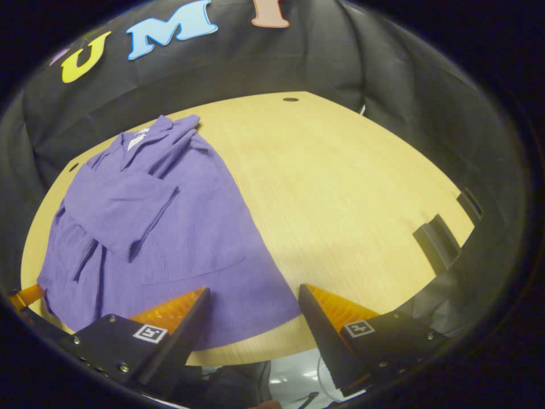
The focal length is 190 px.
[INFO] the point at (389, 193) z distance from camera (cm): 22
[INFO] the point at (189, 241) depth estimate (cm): 17
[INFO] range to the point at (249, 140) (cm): 32
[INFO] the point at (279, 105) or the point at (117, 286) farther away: point at (279, 105)
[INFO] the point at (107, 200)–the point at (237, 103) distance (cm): 51
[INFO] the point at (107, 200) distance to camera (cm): 18
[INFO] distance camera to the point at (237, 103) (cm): 51
